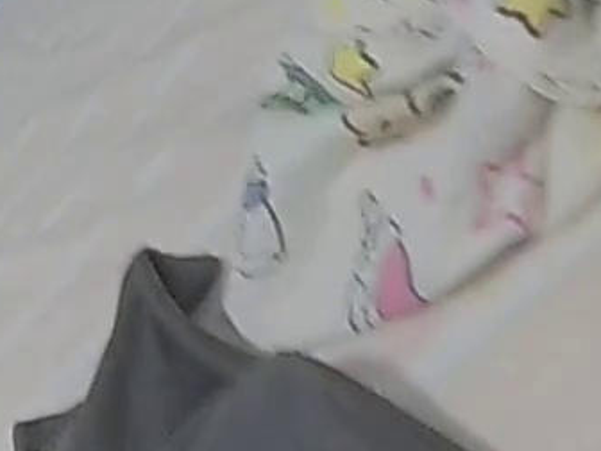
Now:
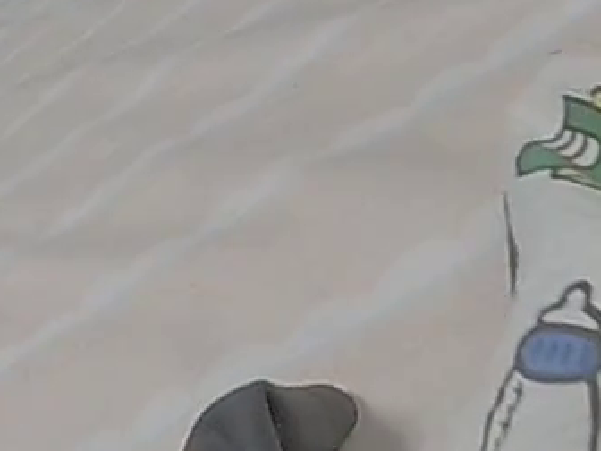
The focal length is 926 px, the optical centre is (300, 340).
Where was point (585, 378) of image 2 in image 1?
[264, 203]
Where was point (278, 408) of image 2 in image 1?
[160, 266]
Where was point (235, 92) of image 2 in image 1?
[143, 103]
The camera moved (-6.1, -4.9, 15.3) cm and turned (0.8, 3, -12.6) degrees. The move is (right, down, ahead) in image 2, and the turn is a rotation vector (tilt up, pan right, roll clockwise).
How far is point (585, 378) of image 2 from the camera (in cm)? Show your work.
Same point in image 1: (264, 203)
Lens distortion: too large to triangulate
Depth by eye ≈ 14.0 cm
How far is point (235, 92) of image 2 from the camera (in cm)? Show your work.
Same point in image 1: (143, 103)
Lens distortion: small
Without the rotation = (143, 103) rotated by (-0.8, -3, 12.6) degrees = (148, 81)
Disparity in x = 148 − 235 = -87 px
Pixels from centre = 148 − 300 = -152 px
Depth = (focal length × move right − pixels from centre × move ahead) ÷ disparity = (926 × (-6.1) − (-152) × 15.3) ÷ (-87) = (-5648.6 − (-2325.6)) ÷ (-87) = -3323 ÷ (-87) = 38.2 cm
